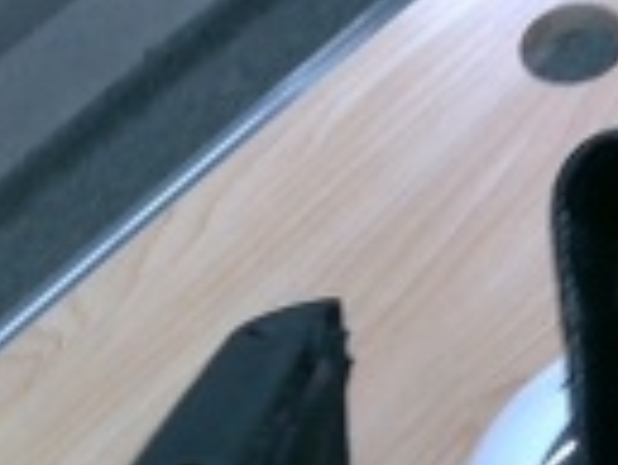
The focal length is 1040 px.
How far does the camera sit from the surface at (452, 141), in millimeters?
It's roughly 453 millimeters from the lens.
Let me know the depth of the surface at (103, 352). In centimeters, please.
I'd say 45.5 centimeters.
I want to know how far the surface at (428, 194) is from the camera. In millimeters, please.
Maybe 441 millimeters.
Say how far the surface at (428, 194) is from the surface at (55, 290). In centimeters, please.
95.7 centimeters
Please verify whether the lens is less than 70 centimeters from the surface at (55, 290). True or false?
False
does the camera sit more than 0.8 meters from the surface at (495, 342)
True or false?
False
